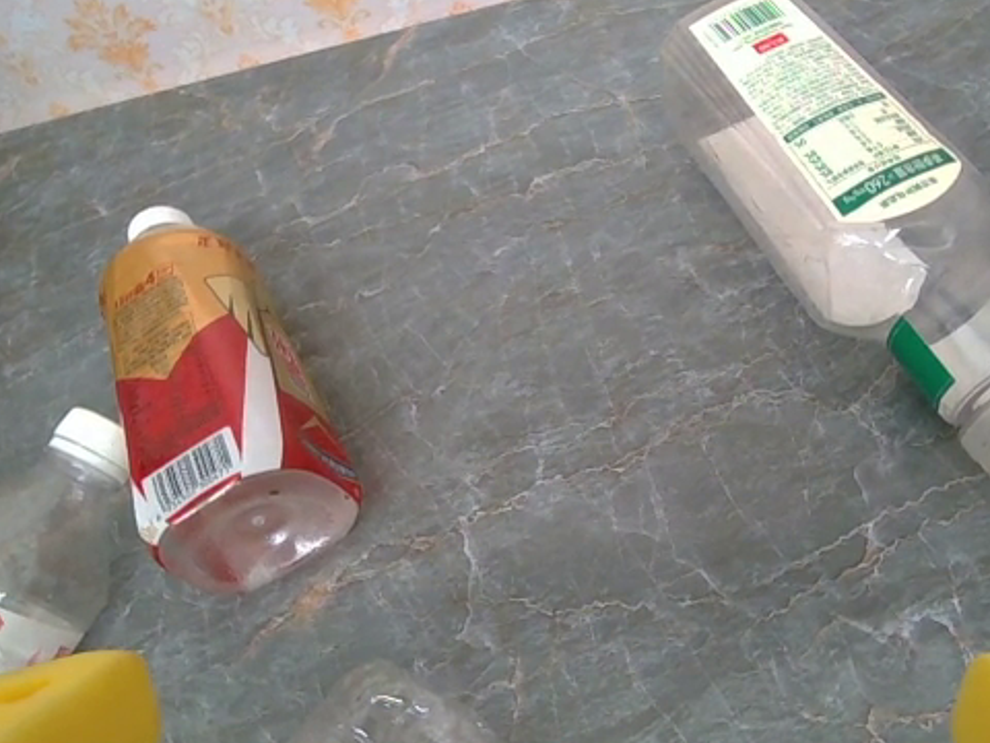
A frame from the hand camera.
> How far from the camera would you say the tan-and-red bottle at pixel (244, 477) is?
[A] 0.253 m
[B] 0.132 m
A
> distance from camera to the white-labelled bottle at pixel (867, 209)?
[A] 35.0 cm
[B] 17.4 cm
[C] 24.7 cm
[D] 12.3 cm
C
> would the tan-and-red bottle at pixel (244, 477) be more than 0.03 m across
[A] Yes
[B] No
A
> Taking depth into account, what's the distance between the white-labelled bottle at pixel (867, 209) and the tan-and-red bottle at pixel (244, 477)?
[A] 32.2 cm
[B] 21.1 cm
B
